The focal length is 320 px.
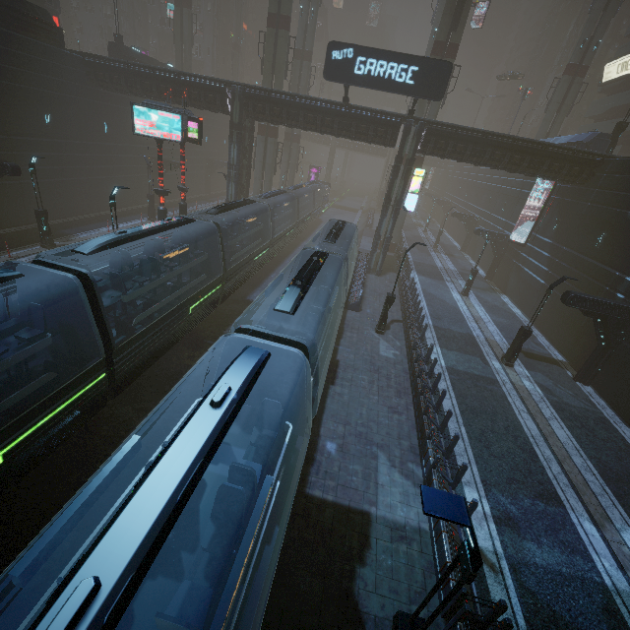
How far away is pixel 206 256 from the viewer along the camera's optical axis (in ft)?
50.6

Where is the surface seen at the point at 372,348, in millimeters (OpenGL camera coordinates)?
(3154, -1860, -17250)

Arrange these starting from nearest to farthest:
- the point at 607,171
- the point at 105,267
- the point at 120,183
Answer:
the point at 105,267
the point at 607,171
the point at 120,183

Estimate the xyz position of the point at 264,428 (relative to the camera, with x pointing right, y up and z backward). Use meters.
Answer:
(-1.07, -2.40, -6.64)

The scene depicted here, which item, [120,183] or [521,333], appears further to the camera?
[120,183]

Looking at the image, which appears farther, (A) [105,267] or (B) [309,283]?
(A) [105,267]

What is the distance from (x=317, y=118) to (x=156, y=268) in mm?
18031

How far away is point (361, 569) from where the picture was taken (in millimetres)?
7918

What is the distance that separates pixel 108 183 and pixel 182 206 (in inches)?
549

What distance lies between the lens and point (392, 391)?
565 inches

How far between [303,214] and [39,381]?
111ft

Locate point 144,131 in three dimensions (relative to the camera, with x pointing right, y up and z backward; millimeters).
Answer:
(-9480, 10190, -17484)

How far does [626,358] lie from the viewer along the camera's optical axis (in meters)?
16.1

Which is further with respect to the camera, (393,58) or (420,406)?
(393,58)

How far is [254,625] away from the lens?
6.89 metres

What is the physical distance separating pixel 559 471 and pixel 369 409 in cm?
742

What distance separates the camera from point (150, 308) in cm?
1200

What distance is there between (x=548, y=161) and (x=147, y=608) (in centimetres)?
2951

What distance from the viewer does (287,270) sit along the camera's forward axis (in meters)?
28.6

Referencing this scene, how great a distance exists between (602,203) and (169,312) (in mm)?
26830

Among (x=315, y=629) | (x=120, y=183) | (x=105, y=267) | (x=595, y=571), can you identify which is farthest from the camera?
(x=120, y=183)

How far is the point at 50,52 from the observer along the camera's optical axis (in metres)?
22.4

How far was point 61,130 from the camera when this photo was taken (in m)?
24.7
